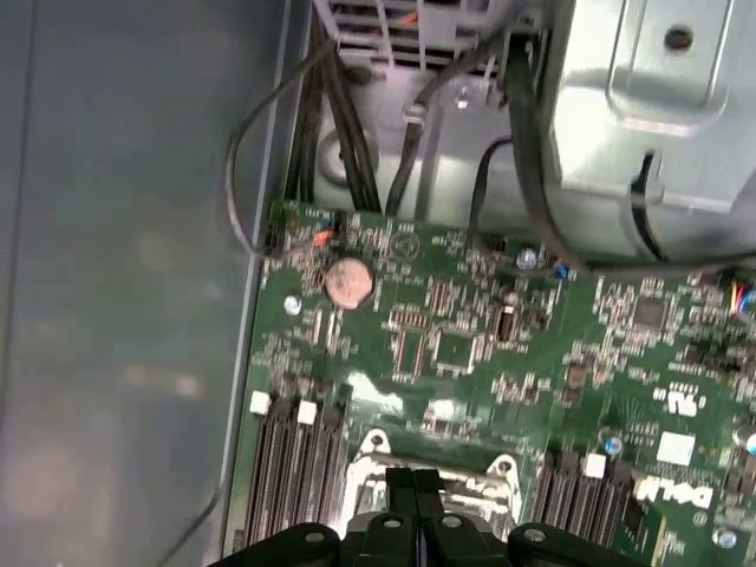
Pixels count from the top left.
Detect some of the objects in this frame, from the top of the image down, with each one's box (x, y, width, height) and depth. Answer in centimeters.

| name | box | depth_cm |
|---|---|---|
| black cable | [385, 35, 121, 181] | 20.6 |
| black cable | [504, 41, 252, 237] | 12.1 |
| black cable | [326, 57, 56, 156] | 20.4 |
| black cable | [469, 136, 44, 97] | 19.8 |
| black cable | [630, 154, 40, 108] | 10.9 |
| green circuit board | [245, 202, 511, 365] | 19.8 |
| black memory slot | [250, 399, 42, 144] | 21.3 |
| black memory slot | [317, 408, 26, 116] | 18.8 |
| black memory slot | [302, 411, 28, 111] | 20.7 |
| black memory slot | [245, 415, 26, 131] | 20.9 |
| black memory slot | [294, 417, 26, 106] | 20.6 |
| black memory slot | [545, 451, 34, 78] | 19.4 |
| black memory slot | [532, 451, 22, 71] | 19.6 |
| black memory slot | [591, 462, 41, 85] | 19.1 |
| black memory slot | [568, 476, 34, 63] | 19.3 |

